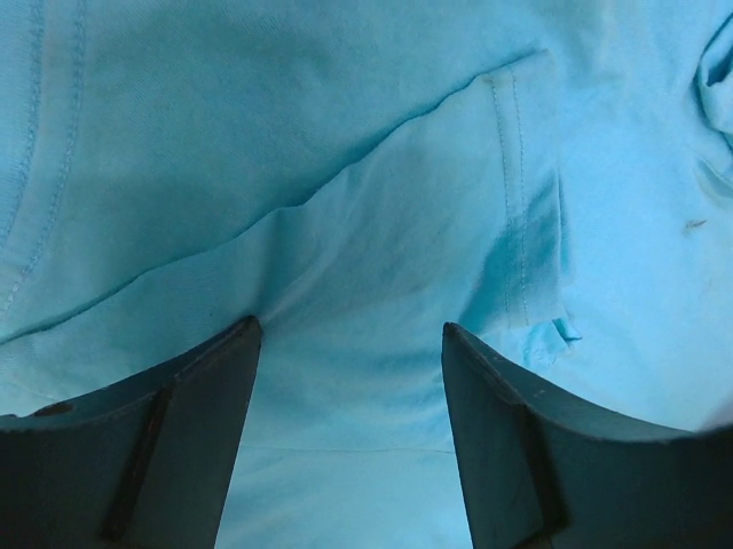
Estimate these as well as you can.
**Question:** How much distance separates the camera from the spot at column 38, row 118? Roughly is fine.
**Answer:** About 10cm.

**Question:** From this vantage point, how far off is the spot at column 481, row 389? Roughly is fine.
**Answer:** About 10cm.

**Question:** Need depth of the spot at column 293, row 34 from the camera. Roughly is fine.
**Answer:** About 11cm.

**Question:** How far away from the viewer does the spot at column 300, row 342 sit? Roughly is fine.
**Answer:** About 16cm.

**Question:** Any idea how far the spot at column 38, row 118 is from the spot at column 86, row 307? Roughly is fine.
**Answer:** About 5cm.

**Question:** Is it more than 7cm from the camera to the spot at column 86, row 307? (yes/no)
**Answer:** Yes.

